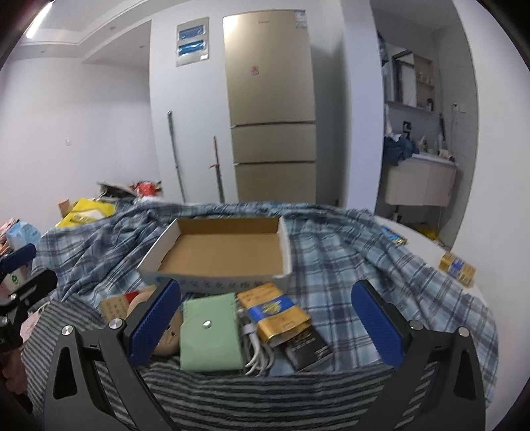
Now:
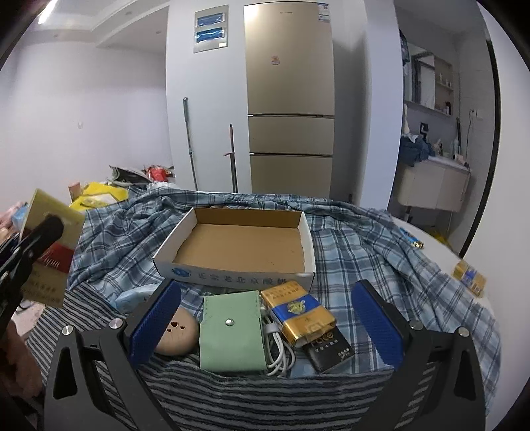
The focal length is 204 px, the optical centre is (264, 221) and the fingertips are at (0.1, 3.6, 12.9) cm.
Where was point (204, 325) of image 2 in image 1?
[184, 328]
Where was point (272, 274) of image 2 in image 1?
[250, 278]
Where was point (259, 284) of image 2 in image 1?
[236, 287]
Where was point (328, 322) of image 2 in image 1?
[302, 321]
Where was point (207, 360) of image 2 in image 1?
[187, 361]
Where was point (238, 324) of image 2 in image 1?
[215, 326]
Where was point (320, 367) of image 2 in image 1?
[297, 366]
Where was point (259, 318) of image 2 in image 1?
[235, 319]
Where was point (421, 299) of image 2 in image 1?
[404, 293]
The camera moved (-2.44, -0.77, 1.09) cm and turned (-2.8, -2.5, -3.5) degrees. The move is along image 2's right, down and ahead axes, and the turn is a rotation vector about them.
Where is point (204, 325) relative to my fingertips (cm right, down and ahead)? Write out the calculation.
Match in image 1: (184, 328)
Lens distortion: too large to triangulate
Depth ~ 20.2 cm
Right of the camera ~ -6.7 cm
Down from the camera ~ 11.8 cm
From the fingertips = (right, down, depth) - fingertips = (-6.7, 11.8, 20.2) - (0.1, 3.6, 12.9) = (-6.8, 8.2, 7.3) cm
Between the fingers? no
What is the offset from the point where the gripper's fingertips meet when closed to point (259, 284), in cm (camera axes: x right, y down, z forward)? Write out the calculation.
Match in image 1: (236, 287)
Lens distortion: too large to triangulate
Depth ~ 27.3 cm
Right of the camera ~ -0.7 cm
Down from the camera ~ 8.7 cm
From the fingertips = (right, down, depth) - fingertips = (-0.7, 8.7, 27.3) - (0.1, 3.6, 12.9) = (-0.8, 5.1, 14.4) cm
Between the fingers? no
